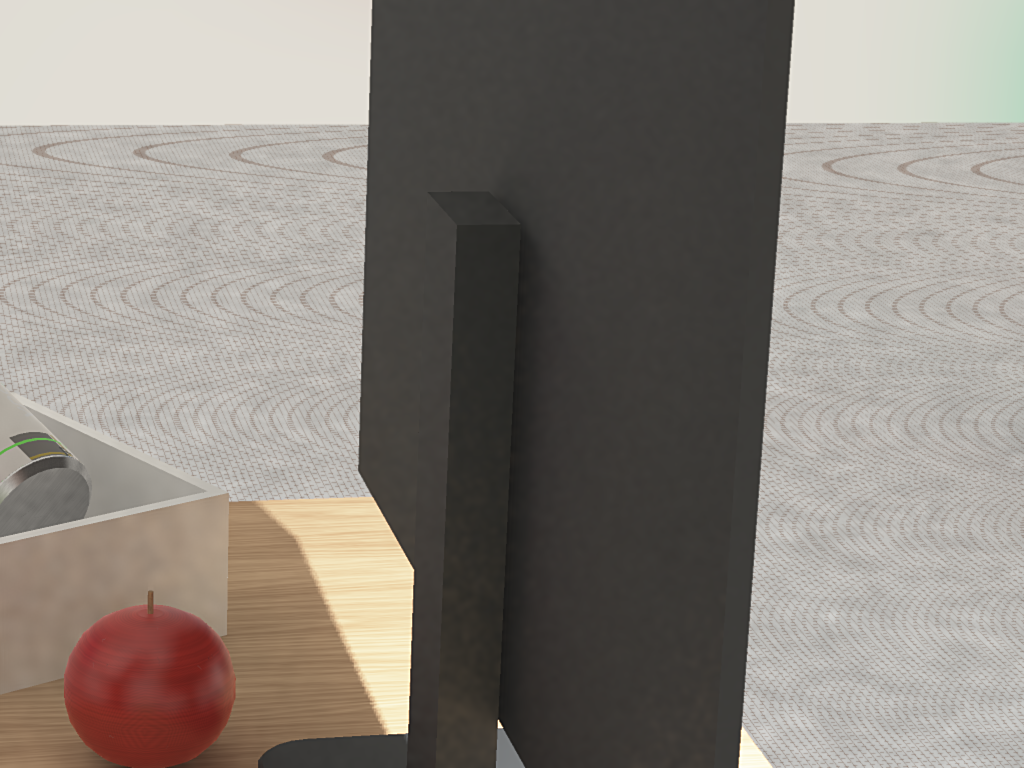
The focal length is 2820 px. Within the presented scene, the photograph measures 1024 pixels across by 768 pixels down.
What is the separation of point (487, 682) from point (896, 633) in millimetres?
2208

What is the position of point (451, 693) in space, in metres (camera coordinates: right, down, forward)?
(-0.024, 0.124, 1.125)

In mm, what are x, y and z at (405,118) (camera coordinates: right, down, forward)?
(-49, -122, 1291)

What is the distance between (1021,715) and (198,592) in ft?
6.037

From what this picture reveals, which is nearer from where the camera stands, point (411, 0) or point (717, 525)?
point (717, 525)

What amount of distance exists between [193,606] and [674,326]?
55.6 centimetres

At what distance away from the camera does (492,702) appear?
1.130 m

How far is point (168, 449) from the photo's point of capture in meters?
3.810

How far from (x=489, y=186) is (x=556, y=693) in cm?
21.3

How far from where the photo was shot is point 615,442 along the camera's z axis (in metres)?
0.957

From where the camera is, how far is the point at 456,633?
1.118m

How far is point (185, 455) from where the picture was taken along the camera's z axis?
12.432 feet

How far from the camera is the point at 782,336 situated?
4.490 m

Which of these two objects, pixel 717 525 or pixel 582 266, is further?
pixel 582 266

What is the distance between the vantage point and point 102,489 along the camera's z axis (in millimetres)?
1458

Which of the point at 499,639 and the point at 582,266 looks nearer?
the point at 582,266

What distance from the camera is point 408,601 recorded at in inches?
57.48

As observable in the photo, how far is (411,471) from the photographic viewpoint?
51.13 inches

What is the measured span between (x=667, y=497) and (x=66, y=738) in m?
0.472

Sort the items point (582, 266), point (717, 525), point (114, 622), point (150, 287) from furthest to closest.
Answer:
point (150, 287)
point (114, 622)
point (582, 266)
point (717, 525)

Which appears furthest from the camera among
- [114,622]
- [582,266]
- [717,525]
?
[114,622]

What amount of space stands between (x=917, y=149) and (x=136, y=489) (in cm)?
465.7

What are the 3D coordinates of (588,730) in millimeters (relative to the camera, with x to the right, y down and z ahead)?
(27, 123, 1002)
